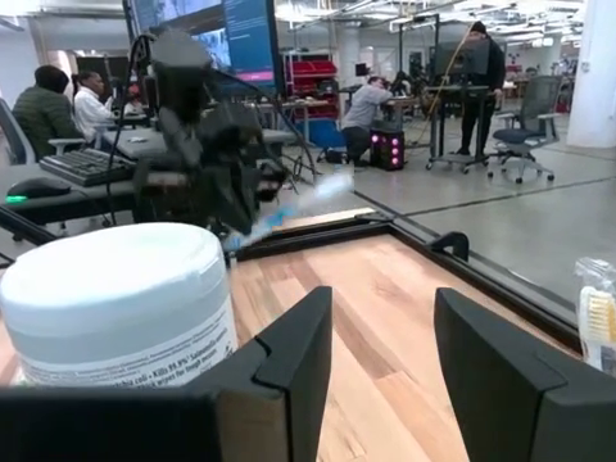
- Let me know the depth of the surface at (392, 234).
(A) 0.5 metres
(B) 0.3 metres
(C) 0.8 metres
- (C)
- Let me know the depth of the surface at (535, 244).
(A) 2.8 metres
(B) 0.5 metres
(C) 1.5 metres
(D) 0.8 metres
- (A)
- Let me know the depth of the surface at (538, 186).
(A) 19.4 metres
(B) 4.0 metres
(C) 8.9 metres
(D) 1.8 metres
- (B)
